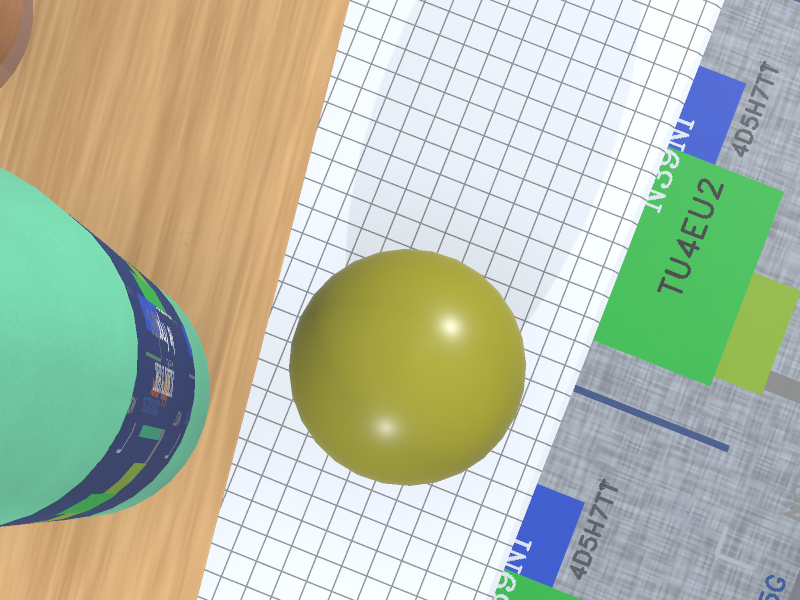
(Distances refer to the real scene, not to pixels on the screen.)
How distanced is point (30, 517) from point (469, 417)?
0.13 m

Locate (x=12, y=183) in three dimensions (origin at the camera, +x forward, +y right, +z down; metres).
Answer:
(0.360, -0.077, -0.023)

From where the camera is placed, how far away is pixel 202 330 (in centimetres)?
54.8

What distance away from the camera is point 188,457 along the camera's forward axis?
542 mm

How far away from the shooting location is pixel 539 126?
555 millimetres

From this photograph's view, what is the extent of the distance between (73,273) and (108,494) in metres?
0.11

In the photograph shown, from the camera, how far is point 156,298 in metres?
0.47

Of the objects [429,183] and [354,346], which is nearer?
[354,346]

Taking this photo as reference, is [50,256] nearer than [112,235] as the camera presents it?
Yes

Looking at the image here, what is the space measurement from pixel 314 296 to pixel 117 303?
138 millimetres

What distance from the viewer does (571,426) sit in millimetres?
1437

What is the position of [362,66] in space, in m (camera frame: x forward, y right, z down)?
(0.557, -0.011, -0.071)

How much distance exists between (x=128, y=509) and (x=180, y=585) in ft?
0.09

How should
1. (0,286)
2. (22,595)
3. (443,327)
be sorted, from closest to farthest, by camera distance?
(0,286) < (443,327) < (22,595)

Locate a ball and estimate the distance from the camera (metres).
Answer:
(407, 367), 0.480 metres

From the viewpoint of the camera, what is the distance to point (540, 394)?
547 millimetres

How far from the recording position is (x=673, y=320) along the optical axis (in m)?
1.45

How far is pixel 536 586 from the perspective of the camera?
4.673 ft
